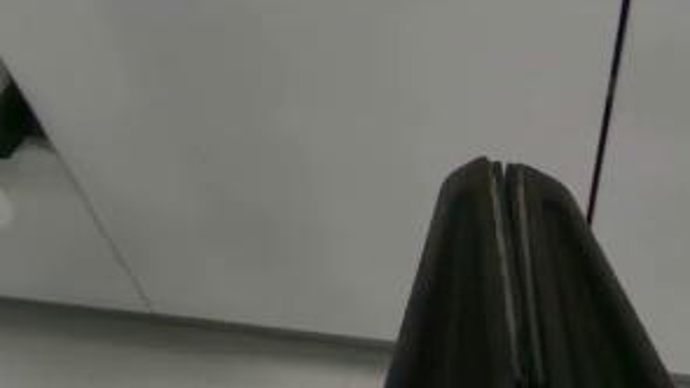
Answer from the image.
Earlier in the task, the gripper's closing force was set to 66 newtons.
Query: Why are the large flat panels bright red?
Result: They're white or pale grey, not red
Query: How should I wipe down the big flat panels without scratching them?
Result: Gently, with a soft cloth
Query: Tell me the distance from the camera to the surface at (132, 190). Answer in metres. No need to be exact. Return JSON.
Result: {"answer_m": 0.63}
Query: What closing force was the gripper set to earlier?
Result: The gripper's closing force was set to 66 newtons.
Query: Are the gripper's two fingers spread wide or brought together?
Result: The two fingers are brought together, with barely a gap between them.
